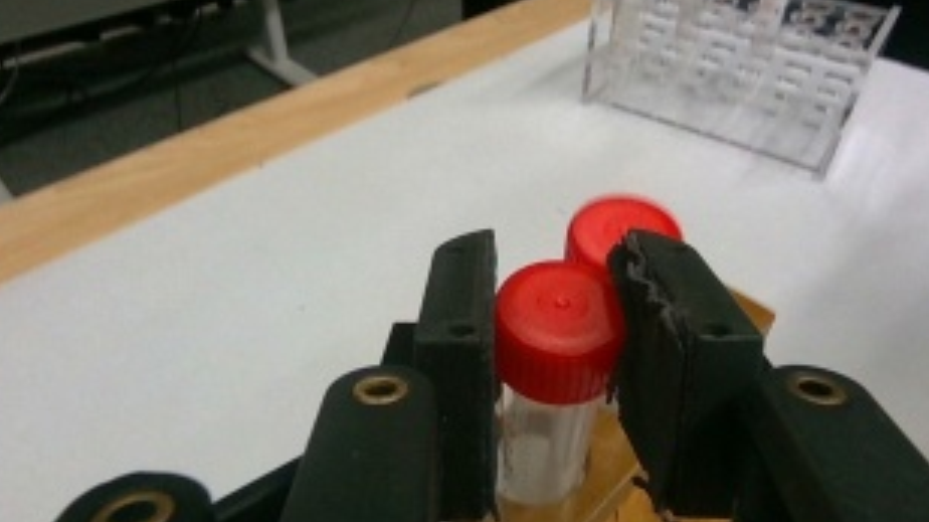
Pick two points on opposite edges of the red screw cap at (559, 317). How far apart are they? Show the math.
Actual size ~ 1.9 cm
Endpoints: (559, 264), (559, 402)
Apparent size = 402 - 264 = 138 px
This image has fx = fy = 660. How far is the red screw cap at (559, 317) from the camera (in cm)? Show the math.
Depth = focal length * actual size / apparent size = 660 * 1.9 / 138 = 9.1 cm
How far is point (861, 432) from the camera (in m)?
0.063
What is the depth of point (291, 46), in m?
1.916
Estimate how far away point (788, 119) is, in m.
0.363
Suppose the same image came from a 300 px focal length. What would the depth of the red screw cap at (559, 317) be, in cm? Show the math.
Depth = focal length * actual size / apparent size = 300 * 1.9 / 138 = 4.1 cm
